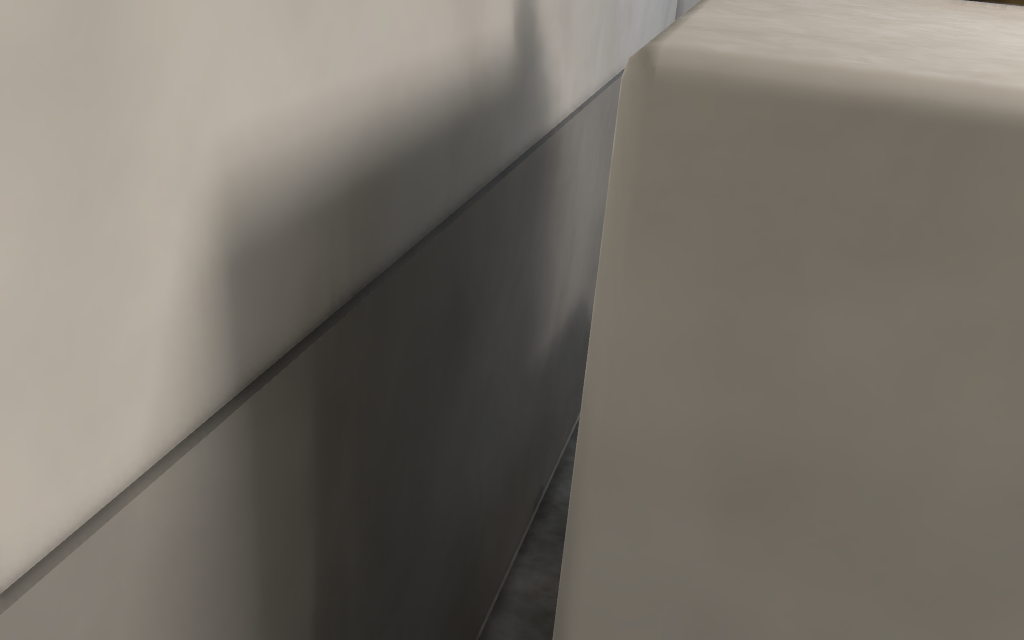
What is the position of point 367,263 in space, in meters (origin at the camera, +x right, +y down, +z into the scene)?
(-0.184, -0.072, 1.209)

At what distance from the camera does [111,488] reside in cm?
77.1

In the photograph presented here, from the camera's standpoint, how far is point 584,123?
237.4 centimetres

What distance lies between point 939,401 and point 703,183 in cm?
25.3

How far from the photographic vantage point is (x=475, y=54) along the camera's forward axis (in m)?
1.478

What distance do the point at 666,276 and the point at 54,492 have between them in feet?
1.626

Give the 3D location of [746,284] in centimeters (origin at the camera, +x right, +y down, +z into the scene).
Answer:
(18.5, -2.8, 75.0)

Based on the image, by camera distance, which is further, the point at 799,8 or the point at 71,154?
the point at 799,8

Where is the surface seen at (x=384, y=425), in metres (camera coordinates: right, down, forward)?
(-0.180, 0.149, 1.340)

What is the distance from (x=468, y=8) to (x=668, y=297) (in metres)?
0.797

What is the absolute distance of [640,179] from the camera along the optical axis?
2.433 feet

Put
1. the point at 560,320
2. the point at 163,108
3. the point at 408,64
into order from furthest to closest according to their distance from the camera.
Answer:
the point at 560,320 > the point at 408,64 > the point at 163,108

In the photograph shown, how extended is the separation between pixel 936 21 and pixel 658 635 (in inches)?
28.58

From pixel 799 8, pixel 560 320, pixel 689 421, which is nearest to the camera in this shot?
pixel 689 421

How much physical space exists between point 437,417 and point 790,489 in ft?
2.828

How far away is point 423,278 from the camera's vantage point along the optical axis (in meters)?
1.387

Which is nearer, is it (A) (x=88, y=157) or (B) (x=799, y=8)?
(A) (x=88, y=157)

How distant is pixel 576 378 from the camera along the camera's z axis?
3040mm

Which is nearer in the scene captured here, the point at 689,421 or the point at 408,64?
the point at 689,421

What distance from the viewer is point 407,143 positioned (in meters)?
1.267

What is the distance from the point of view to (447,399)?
162.9 cm

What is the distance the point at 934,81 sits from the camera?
673 millimetres

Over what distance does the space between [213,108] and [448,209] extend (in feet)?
2.282
